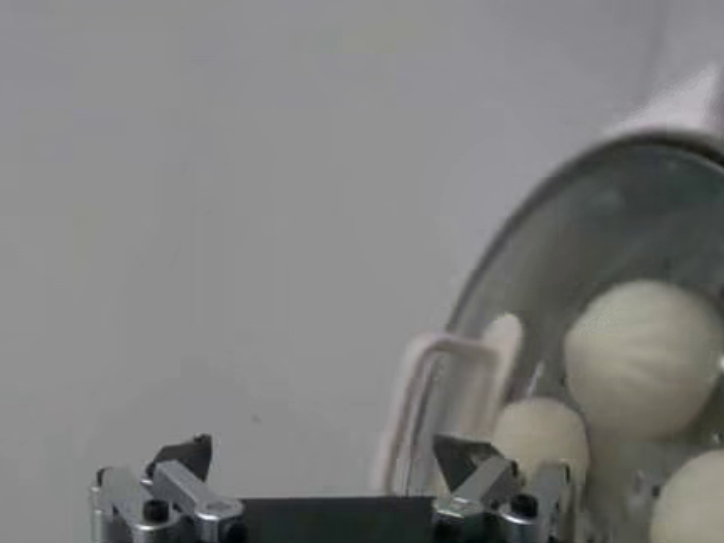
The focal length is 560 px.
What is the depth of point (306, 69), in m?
0.570
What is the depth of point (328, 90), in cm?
57.2
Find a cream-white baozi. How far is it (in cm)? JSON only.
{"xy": [647, 336], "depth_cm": 25.0}
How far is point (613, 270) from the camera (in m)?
0.308
